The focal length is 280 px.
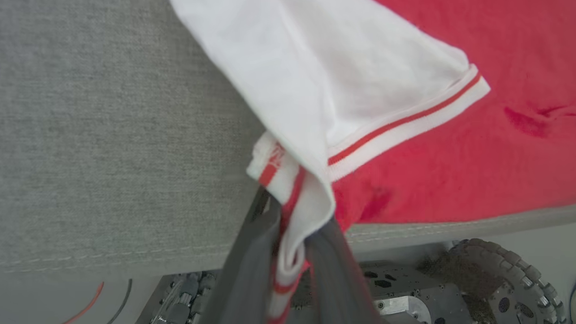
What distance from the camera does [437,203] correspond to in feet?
0.52

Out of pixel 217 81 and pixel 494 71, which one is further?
pixel 494 71

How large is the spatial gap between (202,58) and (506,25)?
0.544 feet

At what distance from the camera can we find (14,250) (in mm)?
103

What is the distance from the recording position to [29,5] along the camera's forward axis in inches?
3.65

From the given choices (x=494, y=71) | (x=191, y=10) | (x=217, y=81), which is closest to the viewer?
(x=191, y=10)

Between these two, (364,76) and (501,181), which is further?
(501,181)

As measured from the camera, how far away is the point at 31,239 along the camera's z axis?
10.4 centimetres

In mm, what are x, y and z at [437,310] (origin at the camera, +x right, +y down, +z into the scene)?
(215, 213, 396)

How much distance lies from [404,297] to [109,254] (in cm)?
37.8

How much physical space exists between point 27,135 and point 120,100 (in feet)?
0.12

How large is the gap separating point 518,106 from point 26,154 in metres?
0.25

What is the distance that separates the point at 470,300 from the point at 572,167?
319mm

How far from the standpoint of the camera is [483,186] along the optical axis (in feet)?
0.53

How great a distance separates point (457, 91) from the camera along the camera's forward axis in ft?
0.44

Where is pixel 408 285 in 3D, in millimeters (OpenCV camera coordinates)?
(173, 176, 395)

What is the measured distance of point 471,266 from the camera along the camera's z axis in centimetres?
43.8

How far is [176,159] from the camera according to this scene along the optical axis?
4.61 inches

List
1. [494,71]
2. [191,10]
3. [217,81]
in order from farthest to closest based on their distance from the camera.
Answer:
[494,71] → [217,81] → [191,10]

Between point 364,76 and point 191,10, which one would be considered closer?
point 191,10

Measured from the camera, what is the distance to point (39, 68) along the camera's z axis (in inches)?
3.79

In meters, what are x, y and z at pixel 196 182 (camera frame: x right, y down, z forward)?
(-0.041, 0.009, 0.123)

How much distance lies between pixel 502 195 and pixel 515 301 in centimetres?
36.2
